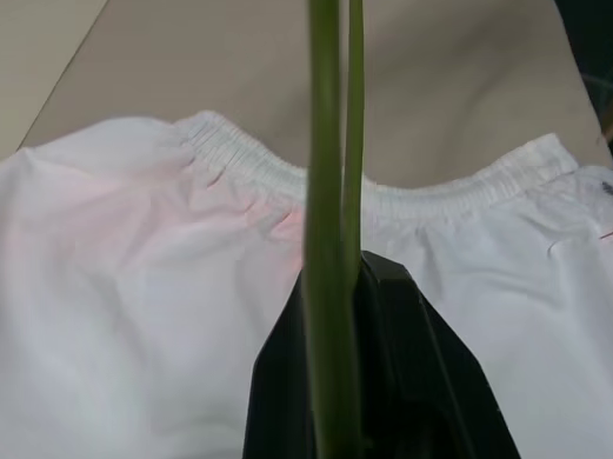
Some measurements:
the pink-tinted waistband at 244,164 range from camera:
25.6 cm.
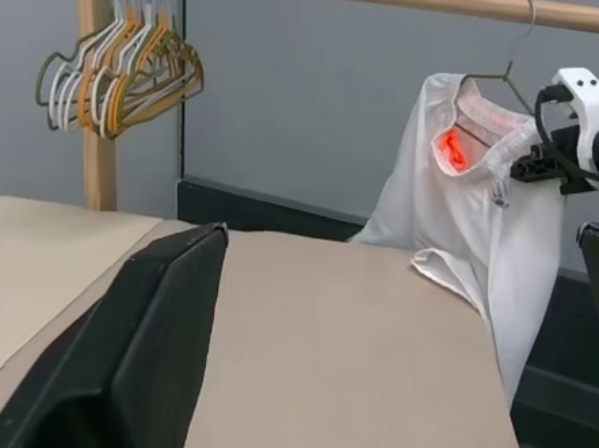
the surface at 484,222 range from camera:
57.8 cm.
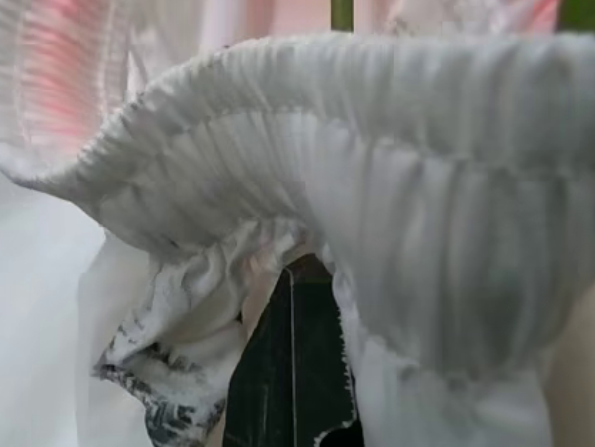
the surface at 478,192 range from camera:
6.9 cm.
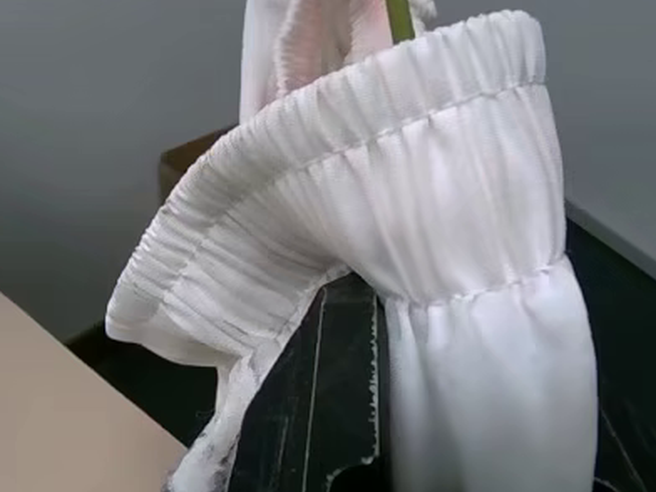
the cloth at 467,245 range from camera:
6.6 cm.
